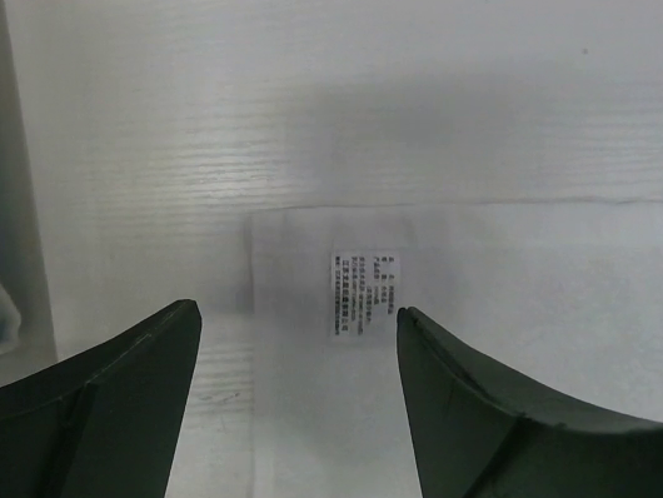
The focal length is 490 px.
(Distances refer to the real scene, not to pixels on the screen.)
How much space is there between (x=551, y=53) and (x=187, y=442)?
0.657 feet

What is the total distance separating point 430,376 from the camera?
107 mm

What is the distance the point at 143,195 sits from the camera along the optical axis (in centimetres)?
17.8

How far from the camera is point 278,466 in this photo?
0.643 ft

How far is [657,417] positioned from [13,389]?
0.223m

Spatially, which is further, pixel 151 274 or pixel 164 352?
pixel 151 274

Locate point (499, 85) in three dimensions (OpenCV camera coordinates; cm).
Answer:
(6.0, -5.8, 17.7)

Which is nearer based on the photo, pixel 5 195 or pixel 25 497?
pixel 25 497

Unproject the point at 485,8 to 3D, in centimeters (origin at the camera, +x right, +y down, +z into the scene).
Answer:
(5.4, -8.4, 17.3)

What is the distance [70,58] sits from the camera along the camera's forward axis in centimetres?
17.0

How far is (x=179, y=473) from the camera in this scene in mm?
195

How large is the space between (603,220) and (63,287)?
20.5cm

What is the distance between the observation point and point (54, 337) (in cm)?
18.5

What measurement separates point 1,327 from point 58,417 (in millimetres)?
127

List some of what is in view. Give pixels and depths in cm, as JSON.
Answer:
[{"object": "towel", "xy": [516, 317], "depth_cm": 19.0}]

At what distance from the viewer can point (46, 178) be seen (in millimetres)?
176

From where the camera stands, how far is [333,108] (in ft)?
0.578
